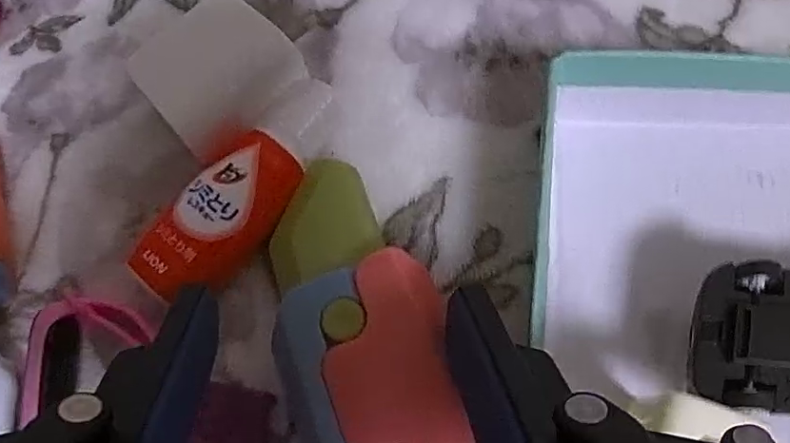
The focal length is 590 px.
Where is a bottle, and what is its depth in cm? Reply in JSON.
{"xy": [203, 239], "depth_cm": 14.5}
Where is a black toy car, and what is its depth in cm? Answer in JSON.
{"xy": [784, 342], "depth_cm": 9.3}
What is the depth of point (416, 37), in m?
0.181
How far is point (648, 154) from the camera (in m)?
0.145
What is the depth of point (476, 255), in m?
0.147
